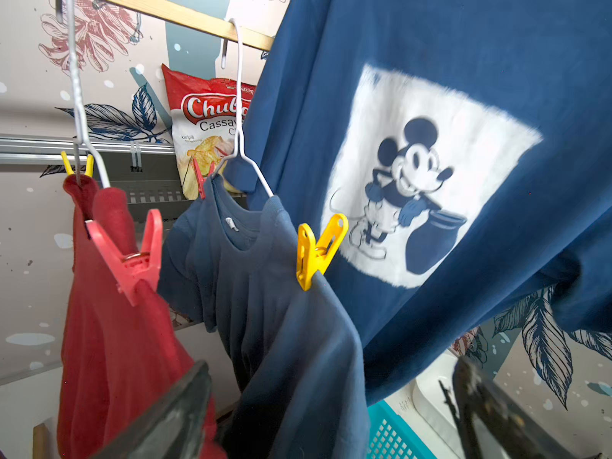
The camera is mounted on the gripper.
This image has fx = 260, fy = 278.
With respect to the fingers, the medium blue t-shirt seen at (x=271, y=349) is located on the left.
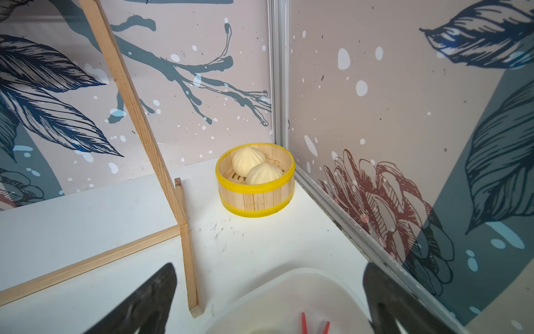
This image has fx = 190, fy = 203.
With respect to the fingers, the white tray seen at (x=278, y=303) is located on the right.
